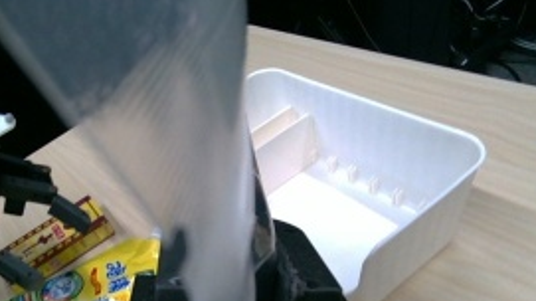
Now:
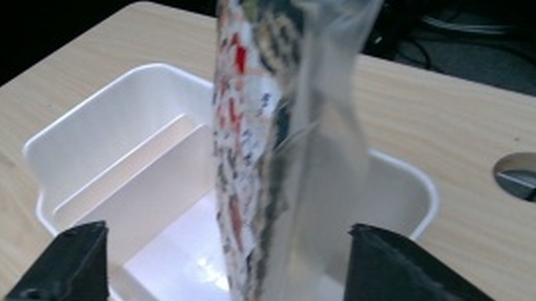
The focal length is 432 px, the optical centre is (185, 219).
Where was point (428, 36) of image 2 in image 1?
[519, 58]
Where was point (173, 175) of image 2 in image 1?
[281, 150]
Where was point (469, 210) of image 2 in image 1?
[525, 185]
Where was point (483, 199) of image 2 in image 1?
out of view
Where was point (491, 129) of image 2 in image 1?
out of view
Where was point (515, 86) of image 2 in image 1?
out of view
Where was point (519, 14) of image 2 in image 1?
out of view
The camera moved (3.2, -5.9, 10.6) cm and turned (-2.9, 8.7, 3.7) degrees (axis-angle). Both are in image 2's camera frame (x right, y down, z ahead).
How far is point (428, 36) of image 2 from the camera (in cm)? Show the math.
Match in image 1: (519, 58)
Lens distortion: small
Corrected for the turn = (519, 58) rotated by (2.9, -8.7, -3.7) degrees = (419, 32)
Shift in x = 419 - 428 = -9 px, too small to triangulate
Estimated depth ~ 150.3 cm
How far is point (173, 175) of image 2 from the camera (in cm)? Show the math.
Match in image 1: (281, 150)
Lens distortion: small
Corrected for the turn = (281, 150) rotated by (2.9, -8.7, -3.7) degrees = (209, 125)
Shift in y = 125 - 175 = -50 px
Pixels from centre = 125 - 219 = -94 px
Depth = (focal length * move down - pixels from centre * move ahead) / shift = (432 * (-5.9) - (-94) * 10.6) / (-50) = (-2548.8 - (-996.4)) / (-50) = -1552.4 / (-50) = 31.0 cm
